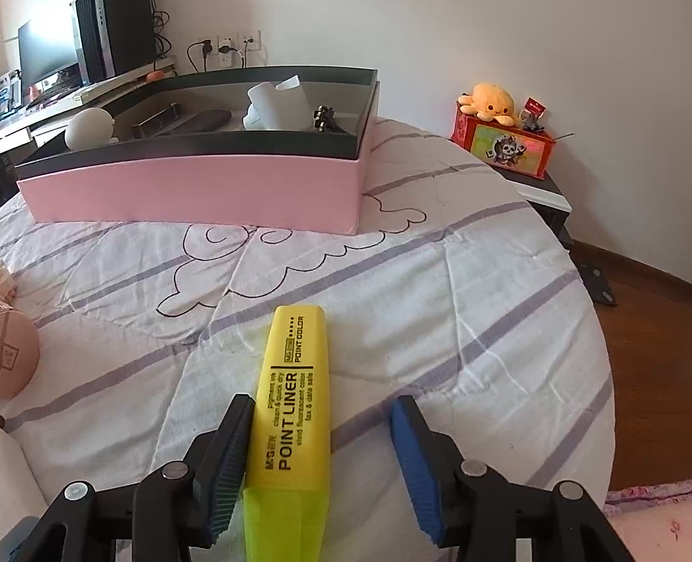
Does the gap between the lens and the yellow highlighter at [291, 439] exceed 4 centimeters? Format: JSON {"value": true}
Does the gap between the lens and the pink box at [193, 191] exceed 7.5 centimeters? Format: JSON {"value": true}
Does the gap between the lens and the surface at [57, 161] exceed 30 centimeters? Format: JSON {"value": false}
